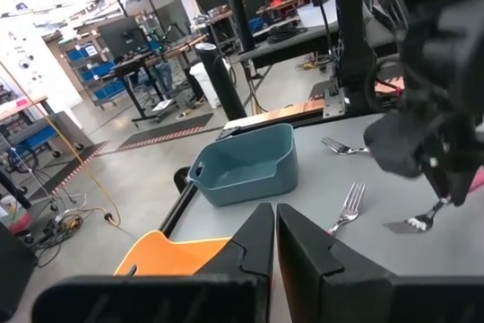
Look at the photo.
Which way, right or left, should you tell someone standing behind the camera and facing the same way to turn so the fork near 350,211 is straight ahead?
right
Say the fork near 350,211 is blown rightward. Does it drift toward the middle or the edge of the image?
the edge
